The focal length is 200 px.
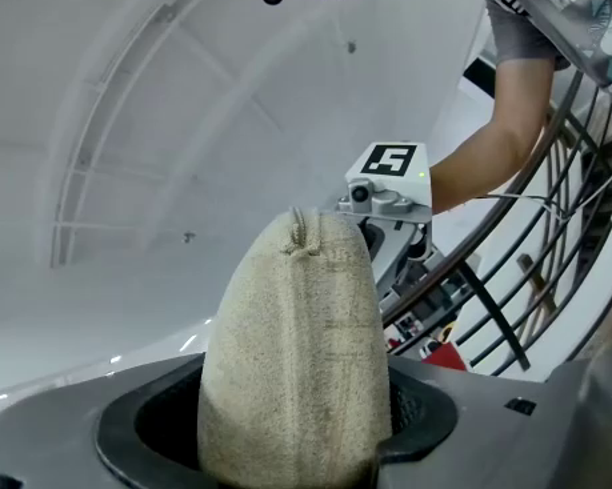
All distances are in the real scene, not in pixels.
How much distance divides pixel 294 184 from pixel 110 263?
433.8 centimetres

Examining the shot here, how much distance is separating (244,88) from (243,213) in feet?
8.596

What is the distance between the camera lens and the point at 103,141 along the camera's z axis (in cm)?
136.9

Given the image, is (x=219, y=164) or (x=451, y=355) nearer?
(x=451, y=355)

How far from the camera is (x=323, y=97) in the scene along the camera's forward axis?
3.520 meters

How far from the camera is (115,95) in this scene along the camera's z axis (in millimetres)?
1173

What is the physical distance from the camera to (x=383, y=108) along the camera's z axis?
187.93 inches

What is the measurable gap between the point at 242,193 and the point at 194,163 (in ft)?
4.436

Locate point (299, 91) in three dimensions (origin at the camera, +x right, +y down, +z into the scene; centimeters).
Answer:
(-4.2, -268.2, 308.3)

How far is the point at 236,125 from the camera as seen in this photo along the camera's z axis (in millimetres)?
2828

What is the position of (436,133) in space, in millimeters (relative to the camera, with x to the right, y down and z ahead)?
(4396, -3658, 5820)

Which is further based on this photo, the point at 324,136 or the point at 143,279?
the point at 324,136

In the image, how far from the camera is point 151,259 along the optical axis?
3.094 metres

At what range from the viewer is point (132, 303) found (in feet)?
8.131

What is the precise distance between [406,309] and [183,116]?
315.0 centimetres

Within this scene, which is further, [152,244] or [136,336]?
[152,244]

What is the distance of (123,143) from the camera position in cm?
166.7

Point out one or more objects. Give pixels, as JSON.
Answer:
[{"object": "pouch", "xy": [298, 357]}]
